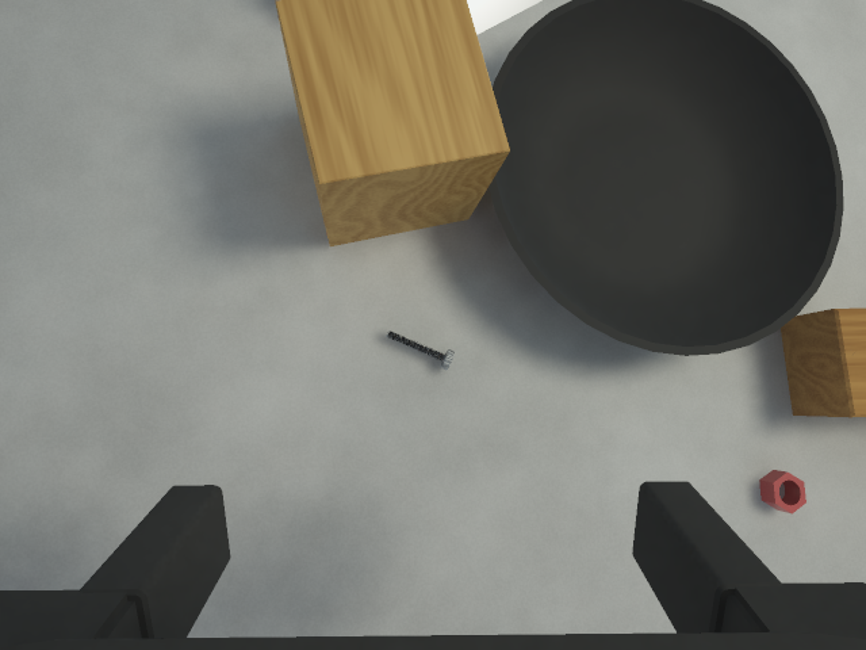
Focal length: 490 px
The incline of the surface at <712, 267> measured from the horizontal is 20 deg.
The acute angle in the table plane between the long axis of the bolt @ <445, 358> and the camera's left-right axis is 23 deg.
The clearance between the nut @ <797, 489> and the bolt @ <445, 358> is 13 centimetres.
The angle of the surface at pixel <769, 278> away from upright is 45 deg.
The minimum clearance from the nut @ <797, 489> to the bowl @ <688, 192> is 6 centimetres.
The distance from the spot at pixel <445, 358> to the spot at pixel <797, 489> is 14 centimetres.
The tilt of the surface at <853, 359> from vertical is 89 deg.
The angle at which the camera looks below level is 78 deg.
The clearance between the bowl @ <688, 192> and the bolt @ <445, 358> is 4 centimetres.
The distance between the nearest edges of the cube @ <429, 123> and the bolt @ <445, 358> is 3 centimetres.
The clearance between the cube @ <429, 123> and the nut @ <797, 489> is 15 centimetres.
